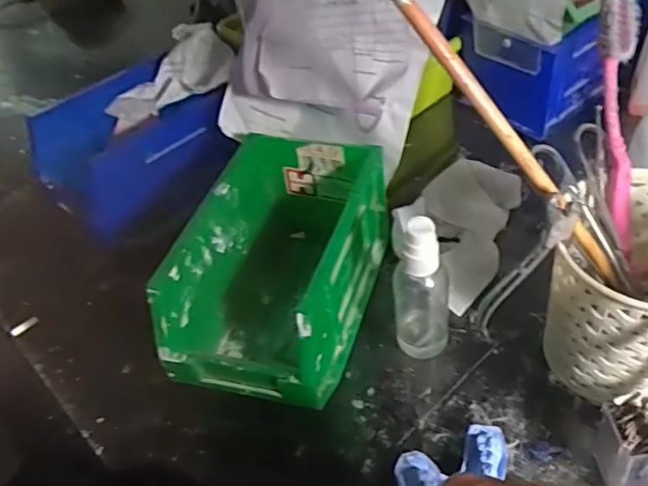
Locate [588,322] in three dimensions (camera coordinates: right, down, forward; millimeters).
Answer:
(143, 43, 282)

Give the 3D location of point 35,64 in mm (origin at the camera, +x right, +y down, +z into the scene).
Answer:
(-358, -219, 806)

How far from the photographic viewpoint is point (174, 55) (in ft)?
1.62

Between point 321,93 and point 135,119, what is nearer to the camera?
point 321,93

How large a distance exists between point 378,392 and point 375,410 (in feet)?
0.05

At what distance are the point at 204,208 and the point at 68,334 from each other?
228 mm

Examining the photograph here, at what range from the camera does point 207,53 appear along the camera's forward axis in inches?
19.17

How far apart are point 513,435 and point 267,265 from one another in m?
0.23

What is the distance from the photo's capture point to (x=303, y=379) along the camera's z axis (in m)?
0.32

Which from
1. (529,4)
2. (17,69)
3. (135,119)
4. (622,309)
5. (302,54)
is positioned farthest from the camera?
(17,69)

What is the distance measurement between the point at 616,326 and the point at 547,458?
0.309ft

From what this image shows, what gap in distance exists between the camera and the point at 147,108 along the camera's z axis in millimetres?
505

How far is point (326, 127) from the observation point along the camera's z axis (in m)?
0.45

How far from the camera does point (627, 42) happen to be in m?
0.27

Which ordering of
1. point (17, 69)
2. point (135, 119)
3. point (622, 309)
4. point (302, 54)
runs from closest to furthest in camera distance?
point (622, 309), point (302, 54), point (135, 119), point (17, 69)

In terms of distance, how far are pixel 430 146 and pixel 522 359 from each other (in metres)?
0.28

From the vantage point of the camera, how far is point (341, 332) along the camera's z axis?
0.38m

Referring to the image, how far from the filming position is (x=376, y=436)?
33.3 cm

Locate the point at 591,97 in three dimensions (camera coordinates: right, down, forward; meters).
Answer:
(0.267, -0.142, 0.540)

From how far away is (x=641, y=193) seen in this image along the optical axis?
0.31m

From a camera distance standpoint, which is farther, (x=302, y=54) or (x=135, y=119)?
(x=135, y=119)

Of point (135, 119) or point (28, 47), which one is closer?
point (135, 119)

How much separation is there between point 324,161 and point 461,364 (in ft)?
0.57
